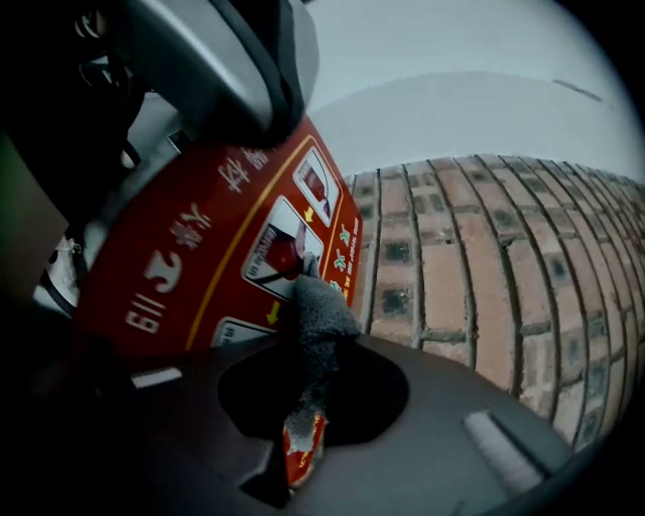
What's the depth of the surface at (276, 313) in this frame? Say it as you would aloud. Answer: nine centimetres
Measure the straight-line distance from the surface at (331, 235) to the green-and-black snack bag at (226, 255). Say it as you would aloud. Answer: not found
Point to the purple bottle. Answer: no purple bottle in this image
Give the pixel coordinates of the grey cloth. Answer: (314, 316)
